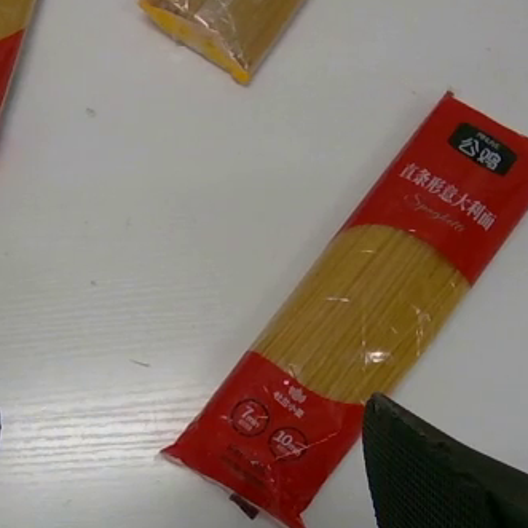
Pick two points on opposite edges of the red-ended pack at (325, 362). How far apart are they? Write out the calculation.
True span ≈ 27.2 cm
Edge pixels: (235, 497), (489, 120)
Span in pixels = sqrt((489 - 235)^2 + (497 - 120)^2) = 455 px
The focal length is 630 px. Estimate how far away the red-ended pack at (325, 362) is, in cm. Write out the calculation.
Distance = focal length * true span / span in pixels = 630 * 27.2 / 455 = 37.7 cm
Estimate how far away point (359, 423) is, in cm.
34.5
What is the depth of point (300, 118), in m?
0.41
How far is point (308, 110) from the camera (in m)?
0.41
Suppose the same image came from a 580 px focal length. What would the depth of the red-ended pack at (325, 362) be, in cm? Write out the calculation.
Distance = focal length * true span / span in pixels = 580 * 27.2 / 455 = 34.7 cm
